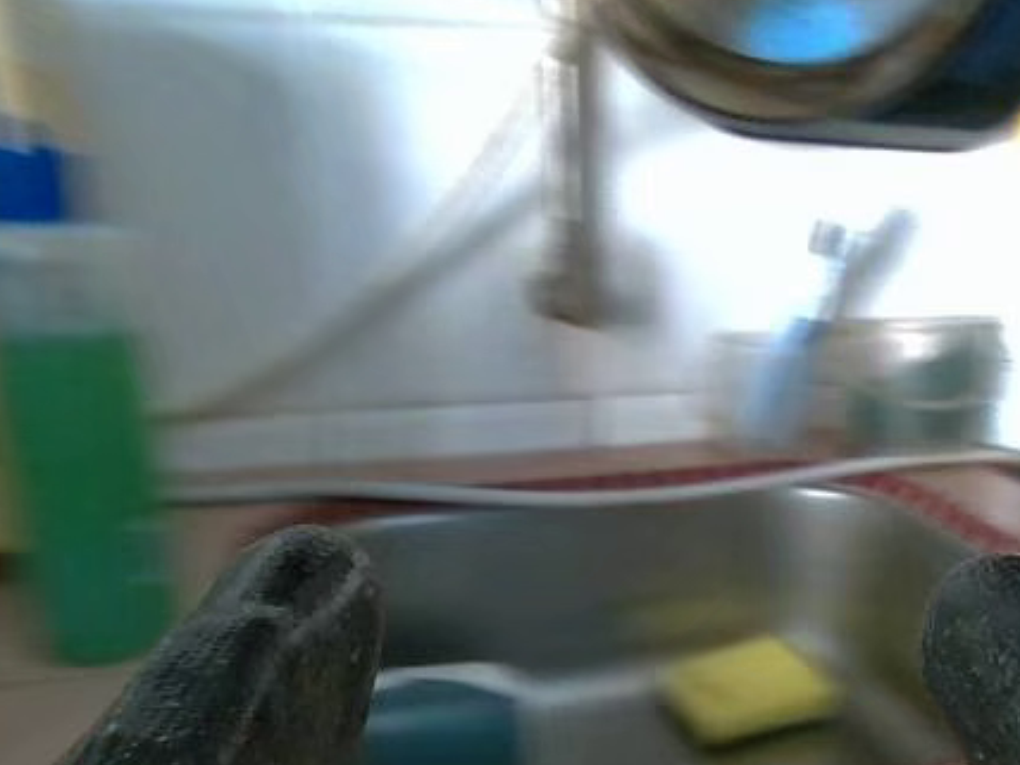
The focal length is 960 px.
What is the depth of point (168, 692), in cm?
6.8
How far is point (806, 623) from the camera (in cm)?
67.3
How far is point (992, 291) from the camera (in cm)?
67.2
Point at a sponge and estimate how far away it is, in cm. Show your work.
Position in the image: (744, 685)
Endpoints: (668, 713), (829, 668)
Apparent size = sqrt((829 - 668)^2 + (713 - 668)^2) = 167 px
True size: about 11.7 cm
Distance from the camera = focal length * true size / apparent size = 960 * 11.7 / 167 = 67.3 cm
